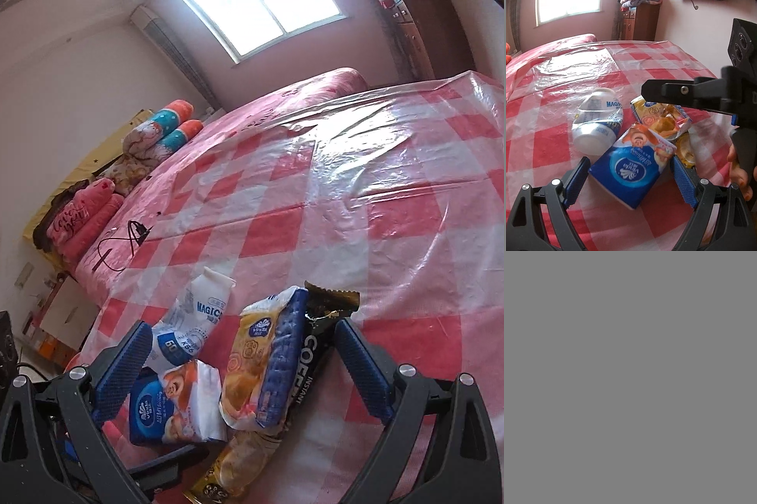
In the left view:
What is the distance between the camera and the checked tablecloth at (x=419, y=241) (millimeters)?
126 mm
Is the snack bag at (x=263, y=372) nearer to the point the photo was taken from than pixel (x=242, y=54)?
yes
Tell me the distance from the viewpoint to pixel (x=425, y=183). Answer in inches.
5.8 in
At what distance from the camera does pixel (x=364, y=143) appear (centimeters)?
22.1 cm
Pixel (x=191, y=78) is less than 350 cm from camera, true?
yes
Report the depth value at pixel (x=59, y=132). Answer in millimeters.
1534 mm
